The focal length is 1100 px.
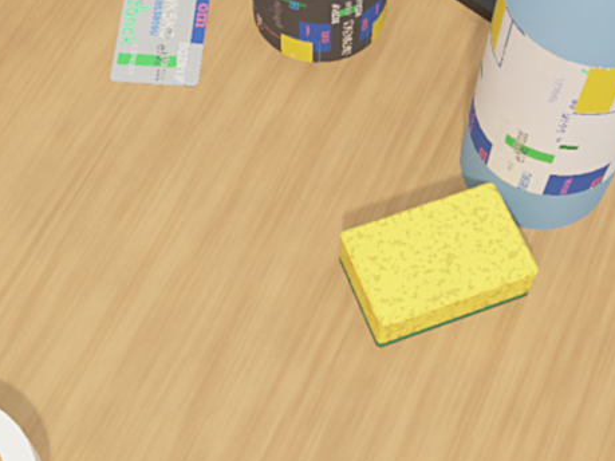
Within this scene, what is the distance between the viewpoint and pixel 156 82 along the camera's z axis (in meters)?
0.670

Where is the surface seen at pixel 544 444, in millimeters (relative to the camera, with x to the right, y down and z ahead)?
(123, 111, 568)

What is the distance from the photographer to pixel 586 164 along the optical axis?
563mm

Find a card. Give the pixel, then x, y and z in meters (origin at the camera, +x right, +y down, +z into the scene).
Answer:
(162, 28), at (-0.091, -0.126, 0.689)

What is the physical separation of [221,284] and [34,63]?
0.631 feet

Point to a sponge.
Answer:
(436, 264)

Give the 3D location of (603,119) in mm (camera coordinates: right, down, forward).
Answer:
(142, -53, 526)

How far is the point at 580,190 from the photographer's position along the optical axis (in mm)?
590

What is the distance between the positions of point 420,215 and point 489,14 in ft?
0.543

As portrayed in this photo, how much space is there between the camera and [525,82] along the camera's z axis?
0.520 meters

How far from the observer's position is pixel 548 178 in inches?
22.66

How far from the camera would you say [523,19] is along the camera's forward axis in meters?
0.492

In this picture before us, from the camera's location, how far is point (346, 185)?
639 millimetres

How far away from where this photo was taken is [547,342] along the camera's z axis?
1.948 ft
